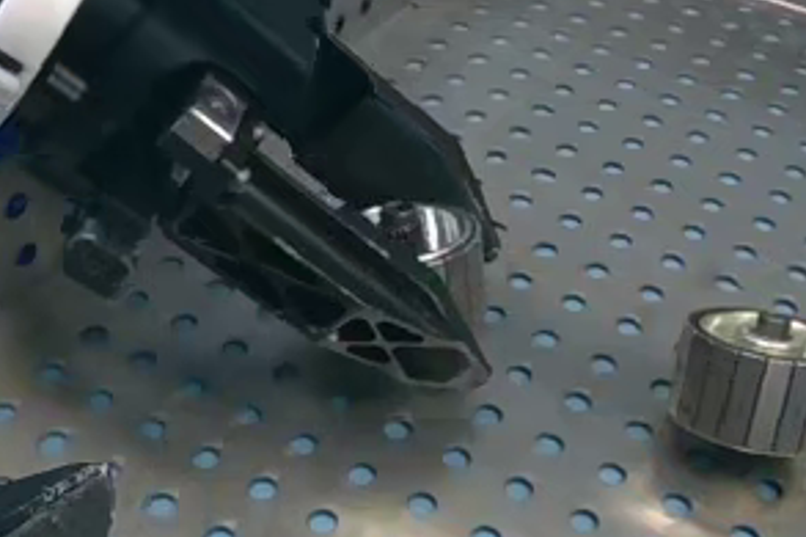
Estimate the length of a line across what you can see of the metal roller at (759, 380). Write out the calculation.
Physical size ≈ 3.2 cm
Opposite edges: (743, 449), (776, 315)
Size in pixels = √((776 - 743)² + (449 - 315)²) = 138 px
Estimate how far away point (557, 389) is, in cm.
25.5
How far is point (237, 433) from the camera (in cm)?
24.1
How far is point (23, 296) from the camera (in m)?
0.267
